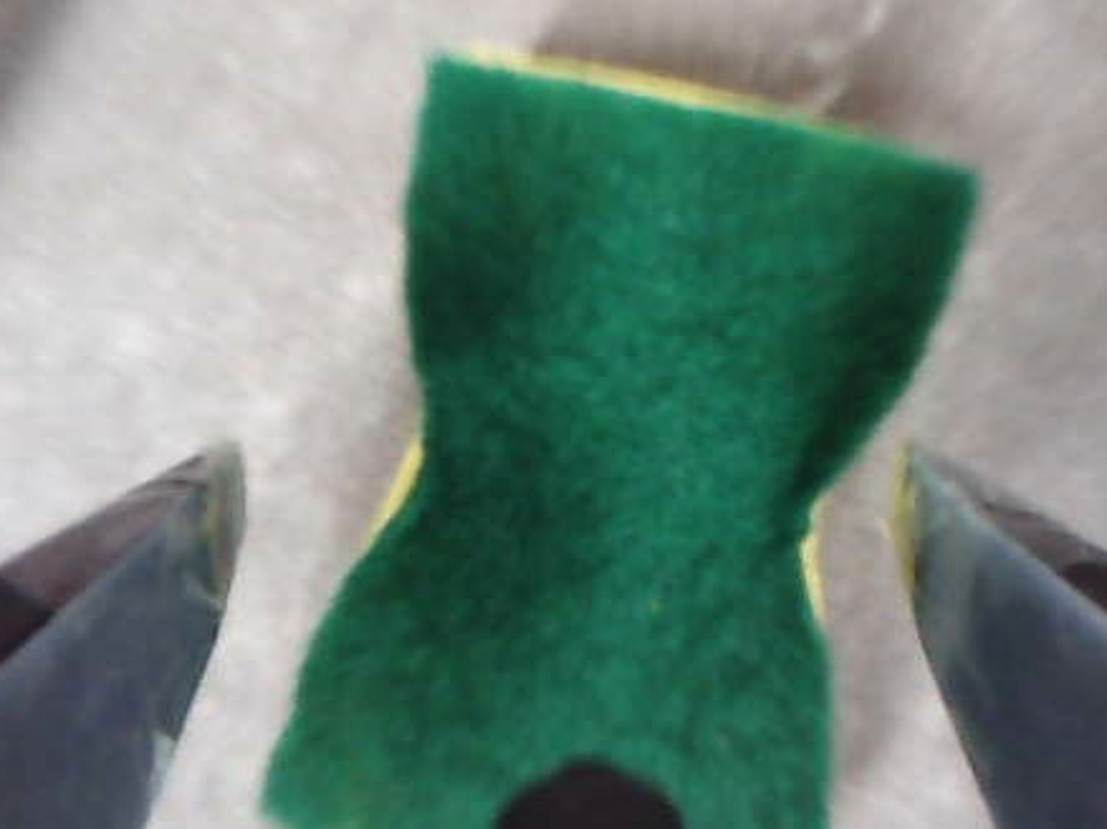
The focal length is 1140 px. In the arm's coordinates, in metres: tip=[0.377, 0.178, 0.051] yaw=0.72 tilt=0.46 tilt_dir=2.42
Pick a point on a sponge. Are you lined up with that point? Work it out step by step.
Sponge: at (638, 506)
Spot straight below the gripper: (570, 472)
Gap right in the image ≈ 0.008 m
Gap up in the image ≈ -0.003 m
Image right, in the arm's axes = (cos(yaw), sin(yaw)) = (cos(0.72), sin(0.72)) = (0.752, 0.659)
Image up, in the arm's axes = (-sin(yaw), cos(yaw)) = (-0.659, 0.752)
Move = gap right · image right + gap up · image up = 0.008 · (0.752, 0.659) + (-0.003) · (-0.659, 0.752) = (0.008, 0.003) m
Target = tip + move = (0.377, 0.178) + (0.008, 0.003) = (0.385, 0.181) m
Length of the move = √(0.008² + 0.003²) = 0.009 m
Lined up (within 0.02 m)? 0.009 < 0.02, so yes
